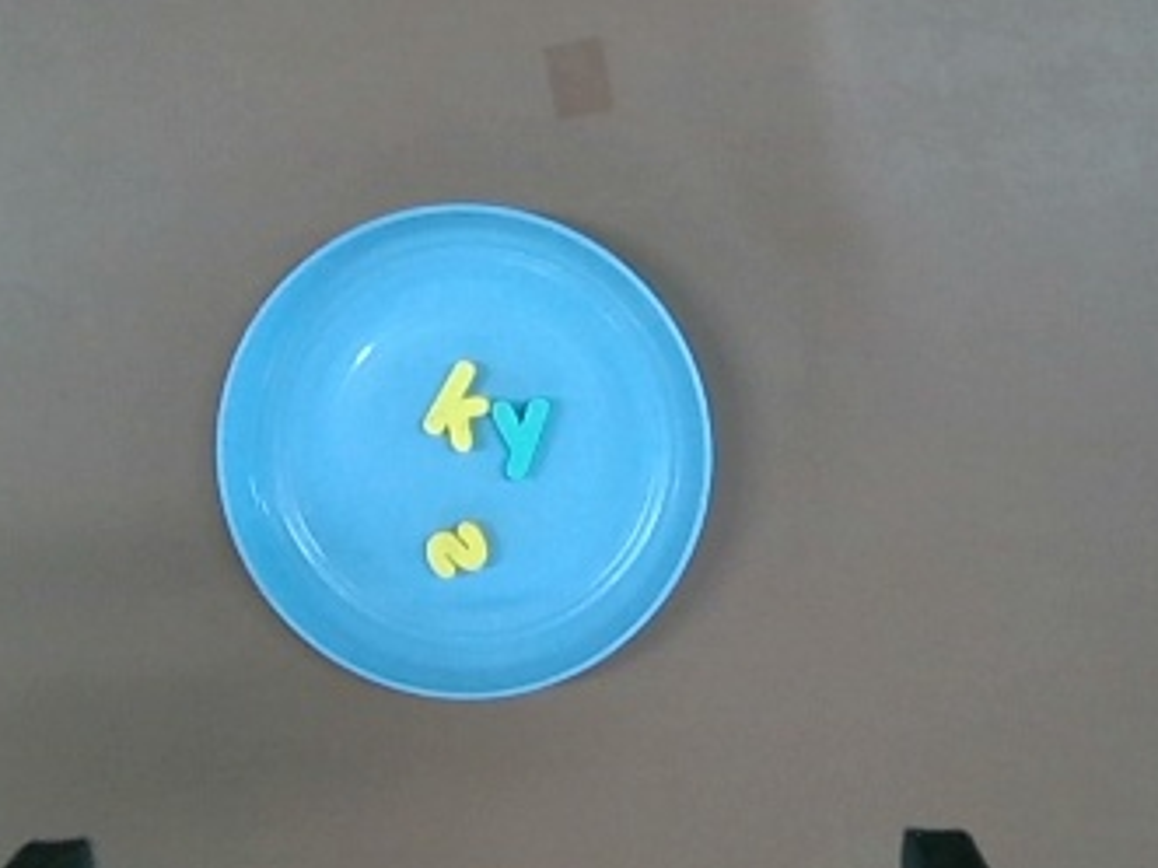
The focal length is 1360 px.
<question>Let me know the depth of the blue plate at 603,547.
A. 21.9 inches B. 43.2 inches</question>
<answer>A.</answer>
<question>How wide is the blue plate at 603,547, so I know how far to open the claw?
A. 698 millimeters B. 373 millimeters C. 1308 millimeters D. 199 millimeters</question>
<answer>D.</answer>
